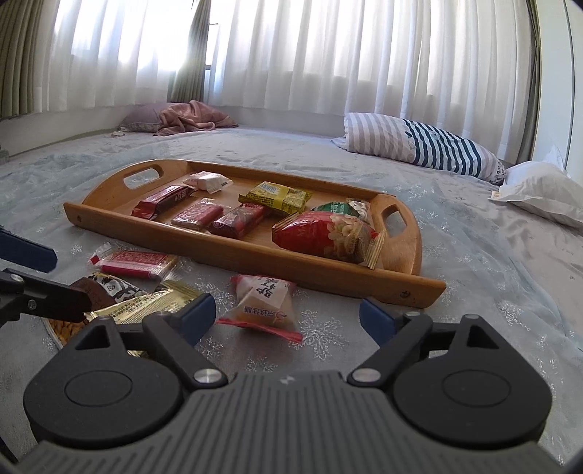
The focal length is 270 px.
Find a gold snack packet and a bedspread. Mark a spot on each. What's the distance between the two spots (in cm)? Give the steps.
Gold snack packet: at (276, 196), depth: about 31.3 cm
Bedspread: at (478, 244), depth: about 30.2 cm
Difference in the image plane: about 27.6 cm
Depth difference = 31.3 - 30.2 = 1.1 cm
Straight-line distance = sqrt(difference in the image plane^2 + depth difference^2) = sqrt(27.6^2 + 1.1^2) = 27.6 cm
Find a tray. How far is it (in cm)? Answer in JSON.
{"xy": [395, 282], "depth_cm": 18.2}
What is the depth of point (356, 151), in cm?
111.3
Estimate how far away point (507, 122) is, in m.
1.24
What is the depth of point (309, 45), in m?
1.42
